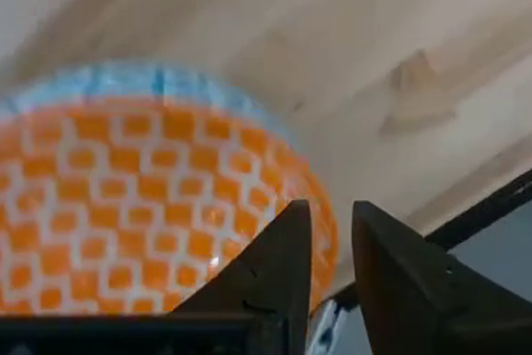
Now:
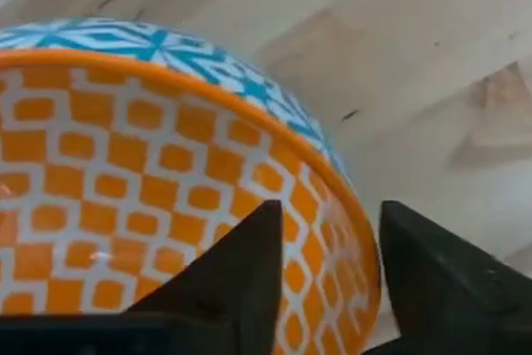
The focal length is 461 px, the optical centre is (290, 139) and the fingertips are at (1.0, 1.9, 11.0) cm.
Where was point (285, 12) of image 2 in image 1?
[239, 34]
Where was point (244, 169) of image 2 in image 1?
[223, 162]
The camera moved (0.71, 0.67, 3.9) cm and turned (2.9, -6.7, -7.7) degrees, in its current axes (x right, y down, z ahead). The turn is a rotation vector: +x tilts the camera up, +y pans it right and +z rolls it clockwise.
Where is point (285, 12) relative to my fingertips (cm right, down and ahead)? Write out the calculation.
Match in image 1: (239, 34)
Lens distortion: small
Without the rotation = (239, 34) rotated by (-2.9, 6.7, 7.7) degrees = (306, 56)
Parallax in y = 56 − 12 = 44 px
Pixels from centre = 56 − 139 = -83 px
Depth = (focal length × move down − pixels from centre × move ahead) ÷ parallax = (461 × 0.67 − (-83) × 3.9) ÷ 44 = (308.87 − (-323.7)) ÷ 44 = 632.57 ÷ 44 = 14.4 cm
Right of the camera = (x − centre x) × depth ÷ focal length = (285 − 290) × 14.4 ÷ 461 = -0.2 cm
Down from the camera = (y − centre y) × depth ÷ focal length = (12 − 139) × 14.4 ÷ 461 = -4.0 cm
From the fingertips = (right, down, depth) − fingertips = (-0.2, -4.0, 14.4) − (1.0, 1.9, 11.0) = (-1.2, -5.9, 3.4) cm
Would closing now pinch that exact spot? no
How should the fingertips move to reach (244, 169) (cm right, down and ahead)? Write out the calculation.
Match in image 1: (223, 162)
Lens distortion: small
Without the rotation = (223, 162) rotated by (-2.9, 6.7, 7.7) degrees = (273, 180)
Parallax in x = 273 − 244 = 29 px
Pixels from centre = 273 − 290 = -17 px
Depth = (focal length × move right − pixels from centre × move ahead) ÷ parallax = (461 × 0.71 − (-17) × 3.9) ÷ 29 = (327.31 − (-66.3)) ÷ 29 = 393.61 ÷ 29 = 13.6 cm
Right of the camera = (x − centre x) × depth ÷ focal length = (244 − 290) × 13.6 ÷ 461 = -1.4 cm
Down from the camera = (y − centre y) × depth ÷ focal length = (169 − 139) × 13.6 ÷ 461 = 0.9 cm
From the fingertips = (right, down, depth) − fingertips = (-1.4, 0.9, 13.6) − (1.0, 1.9, 11.0) = (-2.4, -1.0, 2.6) cm
Would closing now pinch that exact spot? no
